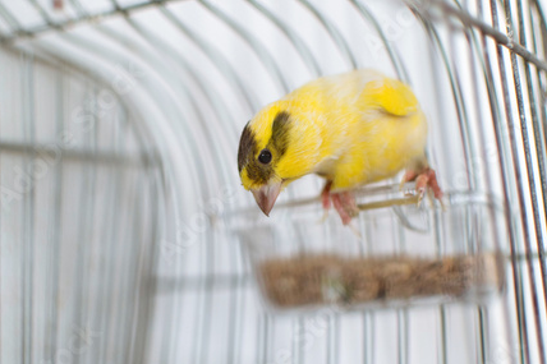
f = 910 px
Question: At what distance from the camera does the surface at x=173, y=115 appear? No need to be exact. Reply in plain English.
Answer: It's 57 centimeters away.

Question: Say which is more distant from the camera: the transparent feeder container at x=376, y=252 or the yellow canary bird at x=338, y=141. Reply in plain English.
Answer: the transparent feeder container

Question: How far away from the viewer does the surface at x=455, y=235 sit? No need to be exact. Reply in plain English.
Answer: Looks like 40 centimeters.

